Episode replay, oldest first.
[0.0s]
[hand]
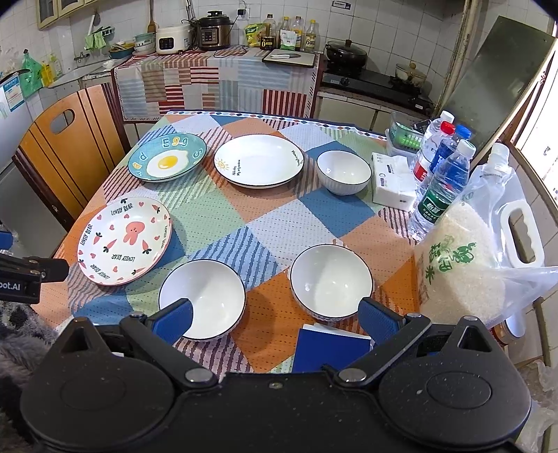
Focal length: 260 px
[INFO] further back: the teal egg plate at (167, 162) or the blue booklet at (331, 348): The teal egg plate
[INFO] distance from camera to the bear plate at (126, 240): 437 mm
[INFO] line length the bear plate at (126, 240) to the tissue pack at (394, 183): 553 mm
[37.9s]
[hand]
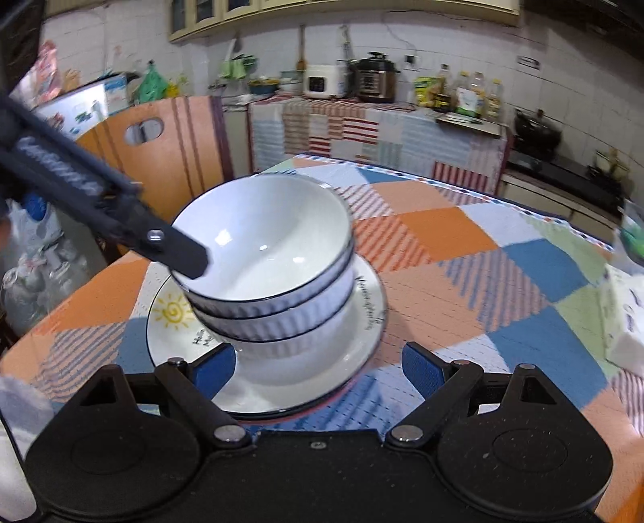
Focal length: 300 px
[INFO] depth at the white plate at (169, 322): 241 mm
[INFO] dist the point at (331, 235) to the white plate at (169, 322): 162 mm
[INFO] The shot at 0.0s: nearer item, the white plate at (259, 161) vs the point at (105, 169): The white plate at (259, 161)
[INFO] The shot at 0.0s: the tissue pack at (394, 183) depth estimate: 505 mm
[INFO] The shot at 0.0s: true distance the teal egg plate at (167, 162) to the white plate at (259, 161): 225 mm
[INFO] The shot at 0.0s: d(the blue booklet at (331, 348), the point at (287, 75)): 1361 mm
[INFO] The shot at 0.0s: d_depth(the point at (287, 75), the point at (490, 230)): 932 mm
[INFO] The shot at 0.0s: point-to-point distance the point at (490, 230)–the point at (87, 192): 996 mm
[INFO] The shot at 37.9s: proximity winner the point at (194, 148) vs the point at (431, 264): The point at (431, 264)
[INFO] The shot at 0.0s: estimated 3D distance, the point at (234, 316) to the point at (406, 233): 378 mm
